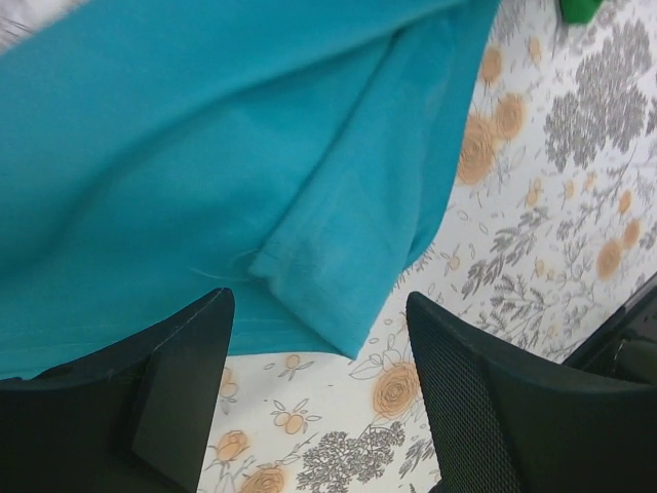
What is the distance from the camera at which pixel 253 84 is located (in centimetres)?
17.3

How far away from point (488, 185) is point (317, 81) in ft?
0.50

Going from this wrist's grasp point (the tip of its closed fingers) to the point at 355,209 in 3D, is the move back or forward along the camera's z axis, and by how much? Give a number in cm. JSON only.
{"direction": "forward", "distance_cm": 5.7}

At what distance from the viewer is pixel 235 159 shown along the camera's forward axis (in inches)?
7.00

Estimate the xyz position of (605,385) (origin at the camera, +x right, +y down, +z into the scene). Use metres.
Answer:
(0.045, 0.021, 0.063)

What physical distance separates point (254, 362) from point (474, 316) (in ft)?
0.57

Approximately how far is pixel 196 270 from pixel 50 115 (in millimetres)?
84

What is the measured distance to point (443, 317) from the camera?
4.42 inches

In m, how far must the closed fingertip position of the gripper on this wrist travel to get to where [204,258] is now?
0.07

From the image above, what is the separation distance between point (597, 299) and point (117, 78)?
1.420 feet

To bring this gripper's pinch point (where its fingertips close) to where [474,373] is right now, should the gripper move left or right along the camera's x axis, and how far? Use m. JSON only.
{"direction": "right", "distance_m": 0.033}

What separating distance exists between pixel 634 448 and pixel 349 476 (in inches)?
10.45

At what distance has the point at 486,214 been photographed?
0.943 feet

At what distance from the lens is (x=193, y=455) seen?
106 mm

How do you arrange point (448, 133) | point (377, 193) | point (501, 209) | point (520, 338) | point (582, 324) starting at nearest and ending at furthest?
point (377, 193)
point (448, 133)
point (501, 209)
point (520, 338)
point (582, 324)

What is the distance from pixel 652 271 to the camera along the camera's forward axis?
429 millimetres

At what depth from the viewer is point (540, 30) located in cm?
27.7

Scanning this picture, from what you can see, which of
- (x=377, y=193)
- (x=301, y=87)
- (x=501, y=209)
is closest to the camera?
(x=301, y=87)

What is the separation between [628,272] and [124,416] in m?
0.48

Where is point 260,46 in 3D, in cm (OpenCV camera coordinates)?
(-2.5, -8.6, 16.9)

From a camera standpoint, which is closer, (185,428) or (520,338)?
(185,428)

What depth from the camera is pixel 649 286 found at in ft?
1.42

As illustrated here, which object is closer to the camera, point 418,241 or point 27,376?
point 27,376

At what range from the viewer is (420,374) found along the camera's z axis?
5.00 inches

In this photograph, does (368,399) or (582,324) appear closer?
(368,399)

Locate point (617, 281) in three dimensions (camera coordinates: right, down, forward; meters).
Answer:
(0.297, 0.032, 0.398)

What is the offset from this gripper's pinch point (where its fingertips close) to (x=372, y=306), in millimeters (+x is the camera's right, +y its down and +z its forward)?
(30, 13, 71)
